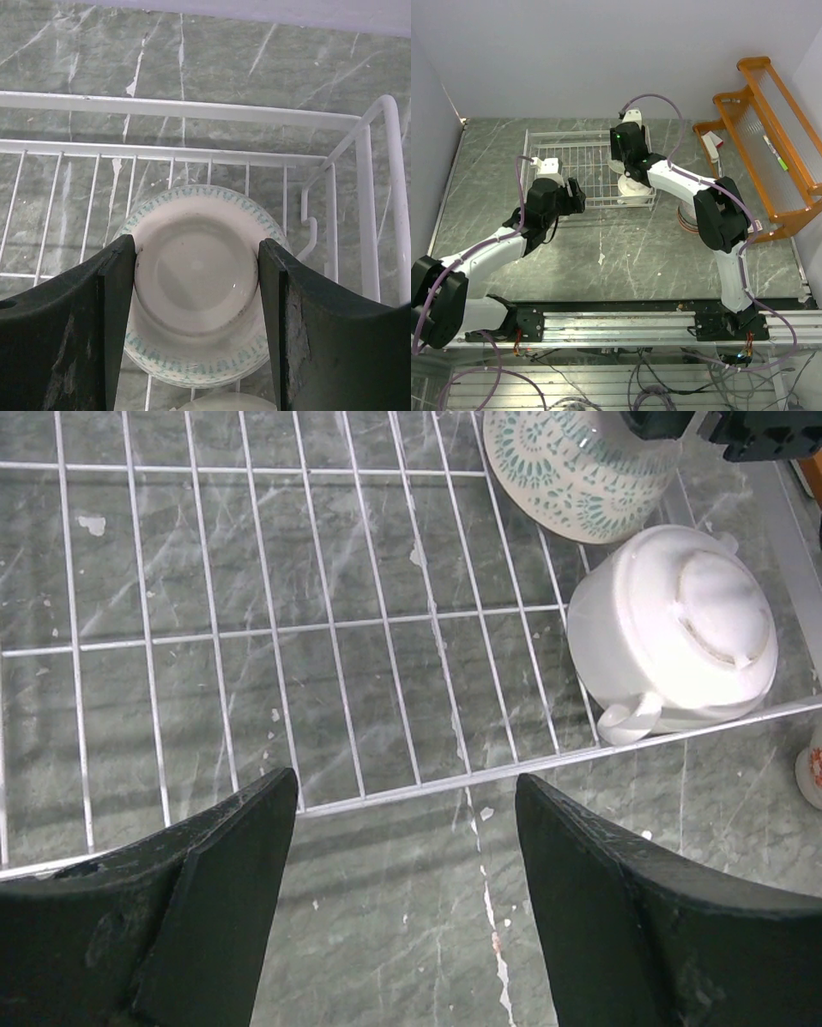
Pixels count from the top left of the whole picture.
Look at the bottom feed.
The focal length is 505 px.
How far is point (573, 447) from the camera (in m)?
0.239
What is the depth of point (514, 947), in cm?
27.3
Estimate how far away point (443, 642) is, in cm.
30.4
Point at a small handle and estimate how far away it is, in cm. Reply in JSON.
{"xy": [624, 721], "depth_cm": 24.2}
